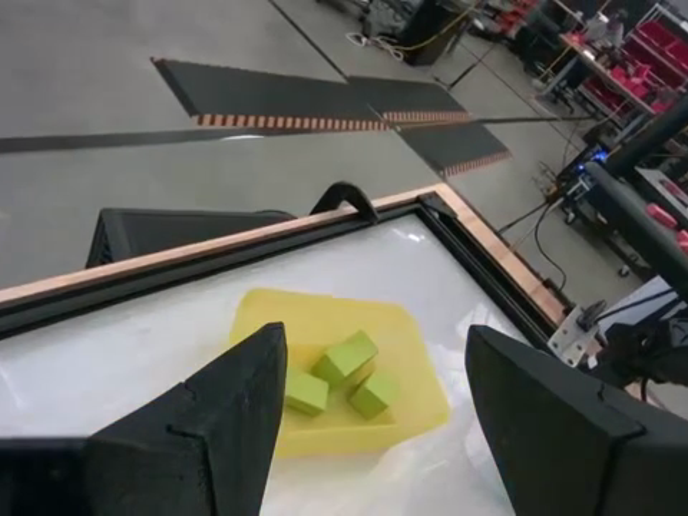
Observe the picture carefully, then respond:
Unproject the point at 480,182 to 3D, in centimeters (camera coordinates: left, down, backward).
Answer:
(-92.7, -51.1, -316.9)

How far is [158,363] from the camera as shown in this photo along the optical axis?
372 mm

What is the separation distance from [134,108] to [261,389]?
81.94 inches

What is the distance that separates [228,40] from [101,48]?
0.820 meters

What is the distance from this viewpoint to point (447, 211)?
781 millimetres

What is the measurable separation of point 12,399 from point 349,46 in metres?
3.691

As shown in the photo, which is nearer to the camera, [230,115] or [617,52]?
[230,115]

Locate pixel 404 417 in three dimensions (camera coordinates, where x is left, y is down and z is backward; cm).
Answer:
(-5.8, 15.4, -44.7)

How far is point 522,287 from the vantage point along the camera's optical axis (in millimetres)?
749

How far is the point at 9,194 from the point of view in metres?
1.348

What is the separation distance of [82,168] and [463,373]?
148.9 cm

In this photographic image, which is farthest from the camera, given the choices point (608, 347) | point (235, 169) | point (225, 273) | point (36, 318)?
point (235, 169)

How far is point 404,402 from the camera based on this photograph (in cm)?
45.3

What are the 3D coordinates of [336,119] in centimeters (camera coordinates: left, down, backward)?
(4.7, -80.1, -269.7)

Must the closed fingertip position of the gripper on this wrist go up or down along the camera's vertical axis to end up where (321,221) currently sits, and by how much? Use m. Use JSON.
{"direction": "up", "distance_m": 0.066}

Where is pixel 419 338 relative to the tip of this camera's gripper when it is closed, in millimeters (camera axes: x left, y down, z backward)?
(-65, 59, -345)

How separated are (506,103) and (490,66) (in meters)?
0.743

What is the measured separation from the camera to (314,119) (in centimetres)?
256.7

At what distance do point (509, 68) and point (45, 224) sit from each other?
17.198 ft

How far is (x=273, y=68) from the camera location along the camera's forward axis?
271.1 cm

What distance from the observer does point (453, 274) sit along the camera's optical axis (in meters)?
0.689

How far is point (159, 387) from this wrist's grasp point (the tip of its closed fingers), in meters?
0.305

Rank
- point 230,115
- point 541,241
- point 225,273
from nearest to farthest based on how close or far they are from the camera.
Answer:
point 225,273 → point 230,115 → point 541,241

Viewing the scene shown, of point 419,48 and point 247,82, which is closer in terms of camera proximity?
point 247,82

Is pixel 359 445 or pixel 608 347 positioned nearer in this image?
pixel 359 445

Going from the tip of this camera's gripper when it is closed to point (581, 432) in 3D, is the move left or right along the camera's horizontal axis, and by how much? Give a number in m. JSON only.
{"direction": "right", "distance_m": 0.025}

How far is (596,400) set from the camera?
0.069 m
